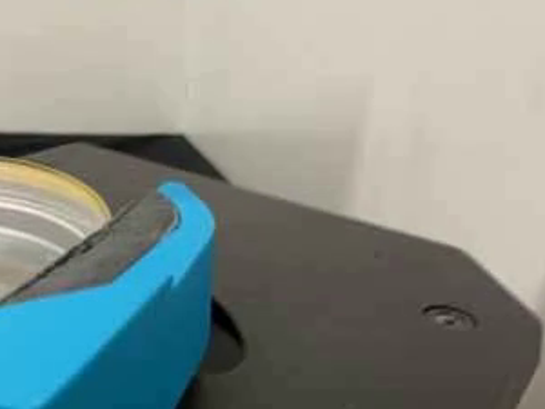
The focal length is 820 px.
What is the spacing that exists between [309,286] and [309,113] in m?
0.43

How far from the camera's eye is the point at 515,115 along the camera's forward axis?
0.42m

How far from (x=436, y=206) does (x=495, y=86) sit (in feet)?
0.28

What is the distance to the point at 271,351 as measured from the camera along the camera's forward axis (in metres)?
0.17

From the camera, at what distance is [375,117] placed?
540 mm

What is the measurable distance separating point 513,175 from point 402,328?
0.801 ft

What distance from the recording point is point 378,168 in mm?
543

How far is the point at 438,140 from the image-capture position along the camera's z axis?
0.48 m

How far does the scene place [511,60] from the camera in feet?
1.37

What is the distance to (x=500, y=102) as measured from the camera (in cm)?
42.7

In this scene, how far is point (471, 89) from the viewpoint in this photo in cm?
44.8

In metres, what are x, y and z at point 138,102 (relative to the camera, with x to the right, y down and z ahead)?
(-0.143, -0.109, 0.867)

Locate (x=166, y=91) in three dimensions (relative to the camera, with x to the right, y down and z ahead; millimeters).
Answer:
(-114, -121, 871)

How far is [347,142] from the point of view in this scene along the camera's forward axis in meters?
0.58

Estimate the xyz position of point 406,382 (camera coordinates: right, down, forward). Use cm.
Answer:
(2.7, 3.6, 17.6)

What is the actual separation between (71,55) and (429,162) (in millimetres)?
466

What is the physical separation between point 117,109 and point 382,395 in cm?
73.2
